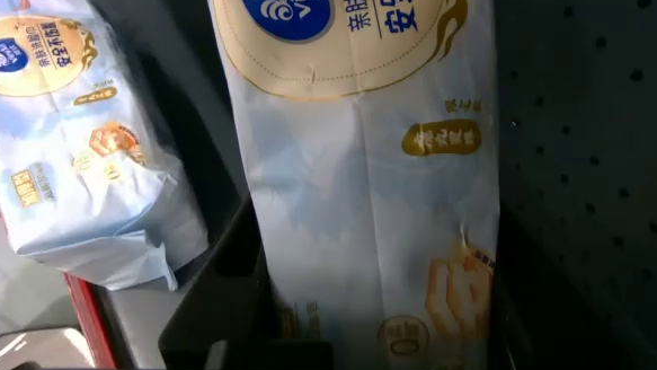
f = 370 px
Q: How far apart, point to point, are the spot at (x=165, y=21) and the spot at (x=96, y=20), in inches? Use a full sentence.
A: The distance of the spot at (x=165, y=21) from the spot at (x=96, y=20) is about 4.8 inches.
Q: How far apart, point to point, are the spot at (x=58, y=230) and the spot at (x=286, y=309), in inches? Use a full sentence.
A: The distance of the spot at (x=58, y=230) from the spot at (x=286, y=309) is about 5.2 inches.
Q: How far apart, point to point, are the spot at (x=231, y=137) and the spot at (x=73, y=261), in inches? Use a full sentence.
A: The distance of the spot at (x=231, y=137) from the spot at (x=73, y=261) is about 6.4 inches.
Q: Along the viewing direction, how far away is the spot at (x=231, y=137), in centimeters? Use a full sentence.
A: Along the camera's viewing axis, the spot at (x=231, y=137) is 31.8 centimeters out.
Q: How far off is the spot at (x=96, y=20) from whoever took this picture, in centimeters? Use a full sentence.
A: From the viewpoint of this photo, the spot at (x=96, y=20) is 22.5 centimeters away.
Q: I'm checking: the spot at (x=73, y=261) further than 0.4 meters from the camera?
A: nope
